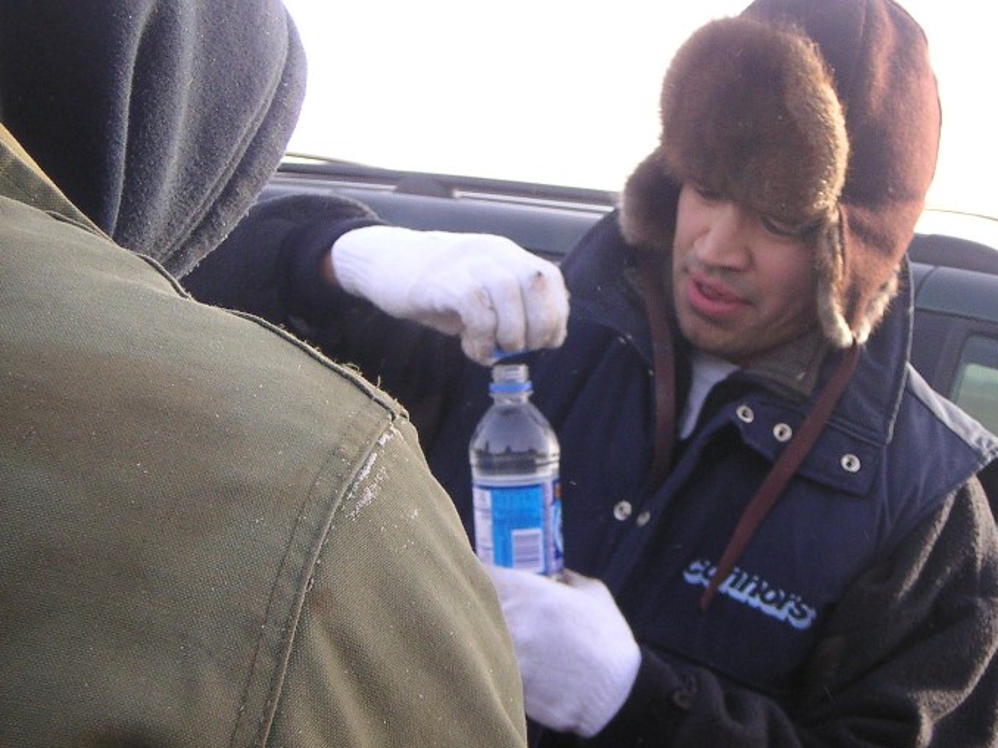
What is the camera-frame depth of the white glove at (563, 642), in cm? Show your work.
Opposite edges: (538, 574), (584, 738)
Physical size across the line of sight ≈ 12.3 cm
Apparent size = √((584 − 538)² + (738 − 574)²) = 170 px
Focal length ≈ 2170 px
Distance from the camera = focal length × physical size ÷ apparent size = 2170 × 12.3 ÷ 170 = 157.0 cm
